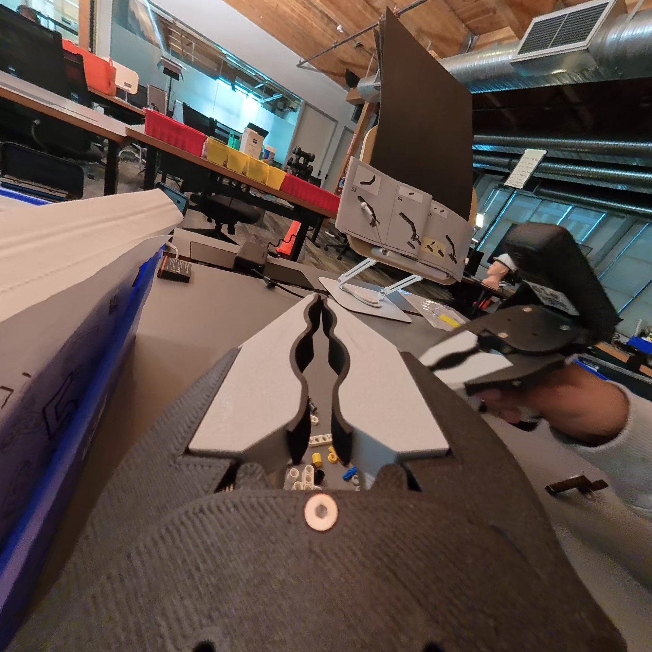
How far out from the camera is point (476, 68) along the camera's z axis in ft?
10.198

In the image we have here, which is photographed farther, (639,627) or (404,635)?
(639,627)

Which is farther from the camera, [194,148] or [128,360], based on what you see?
[194,148]

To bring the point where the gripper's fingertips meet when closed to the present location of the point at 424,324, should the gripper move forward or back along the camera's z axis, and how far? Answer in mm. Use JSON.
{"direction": "forward", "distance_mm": 574}

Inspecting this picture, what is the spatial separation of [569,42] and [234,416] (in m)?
3.797

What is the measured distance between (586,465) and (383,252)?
470mm

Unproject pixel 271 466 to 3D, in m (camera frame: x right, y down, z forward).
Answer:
(-0.014, 0.035, 0.069)

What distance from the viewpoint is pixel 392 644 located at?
0.037 m

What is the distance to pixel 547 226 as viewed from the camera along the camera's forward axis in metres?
0.194

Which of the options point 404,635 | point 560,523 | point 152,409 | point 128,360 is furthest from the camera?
point 560,523

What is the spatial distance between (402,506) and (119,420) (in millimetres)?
221

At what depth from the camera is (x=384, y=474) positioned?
5.9cm

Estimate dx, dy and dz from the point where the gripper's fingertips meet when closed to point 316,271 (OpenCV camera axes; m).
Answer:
(-0.025, -0.131, 0.582)

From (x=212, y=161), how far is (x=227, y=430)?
5.877 feet

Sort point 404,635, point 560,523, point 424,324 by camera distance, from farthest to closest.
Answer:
1. point 424,324
2. point 560,523
3. point 404,635

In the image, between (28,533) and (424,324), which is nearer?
(28,533)

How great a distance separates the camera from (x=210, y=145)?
4.731 feet

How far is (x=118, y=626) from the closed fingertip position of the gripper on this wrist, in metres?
0.131

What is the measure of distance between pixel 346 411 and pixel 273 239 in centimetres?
398.6

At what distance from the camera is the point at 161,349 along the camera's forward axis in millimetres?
271

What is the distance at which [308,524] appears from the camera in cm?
4.9

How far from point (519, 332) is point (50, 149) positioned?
1911mm

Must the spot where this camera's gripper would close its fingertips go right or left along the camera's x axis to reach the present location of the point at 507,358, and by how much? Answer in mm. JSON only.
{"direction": "right", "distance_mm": 149}

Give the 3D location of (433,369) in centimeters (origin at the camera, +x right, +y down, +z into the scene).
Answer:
(10.3, 4.2, 26.0)

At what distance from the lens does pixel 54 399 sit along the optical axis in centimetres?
11.2

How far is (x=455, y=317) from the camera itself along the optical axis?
3.096ft

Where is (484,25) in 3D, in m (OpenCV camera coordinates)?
(2.090, -3.963, 3.609)
